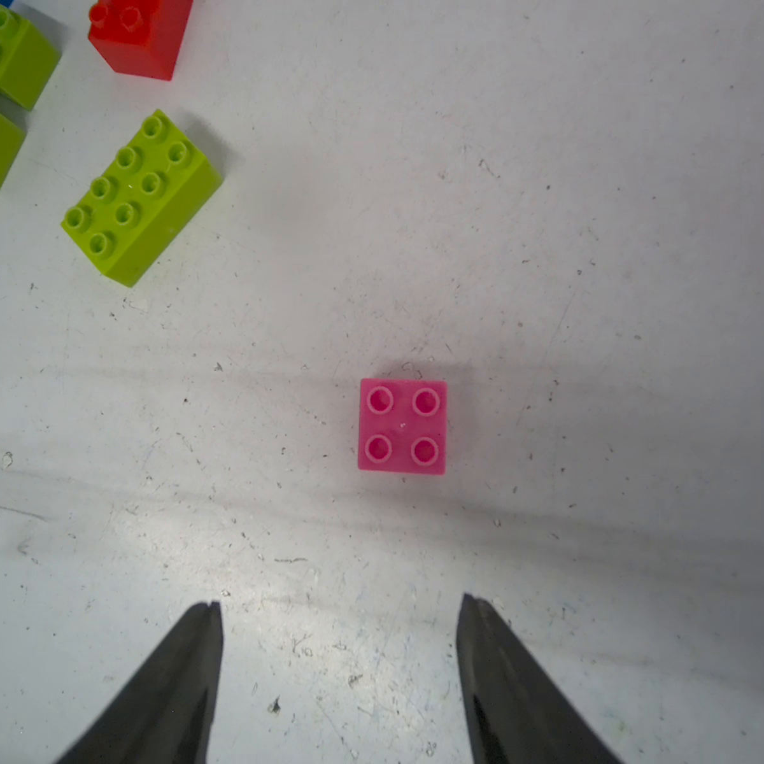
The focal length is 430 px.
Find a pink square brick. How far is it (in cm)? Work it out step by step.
Pixel: (402, 427)
Opposite edges: (359, 425), (447, 428)
Size in pixels = sqrt((447 - 359)**2 + (428 - 425)**2) = 88 px
Physical size ~ 3.2 cm
Distance from the camera = focal length * physical size / size in pixels = 430 * 3.2 / 88 = 15.6 cm
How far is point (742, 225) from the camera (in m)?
0.164
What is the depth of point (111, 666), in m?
0.186
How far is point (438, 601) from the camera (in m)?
0.168
